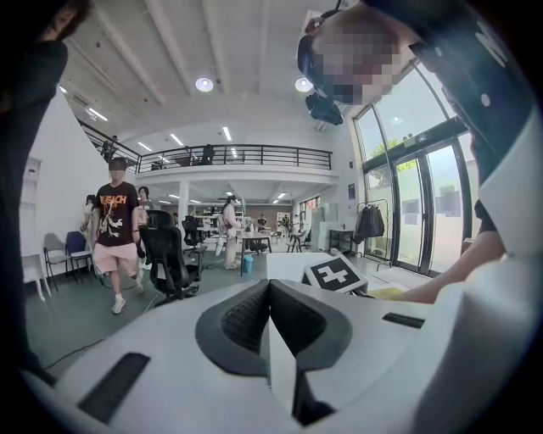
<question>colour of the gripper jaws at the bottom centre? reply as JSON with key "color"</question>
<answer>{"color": "black"}</answer>
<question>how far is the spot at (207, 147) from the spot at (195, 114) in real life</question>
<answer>Around 1.77 m.</answer>
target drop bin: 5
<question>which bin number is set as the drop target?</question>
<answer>Bin 5</answer>
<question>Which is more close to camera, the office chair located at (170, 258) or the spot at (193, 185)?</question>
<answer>The office chair located at (170, 258).</answer>
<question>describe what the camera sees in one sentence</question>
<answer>A fisheye view past a dark two-jaw gripper into a bright, high-ceilinged workspace with a railed upper level, chairs, tables and several people around.</answer>
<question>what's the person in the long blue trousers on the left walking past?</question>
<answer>They're wearing pink shorts, not long blue trousers.</answer>
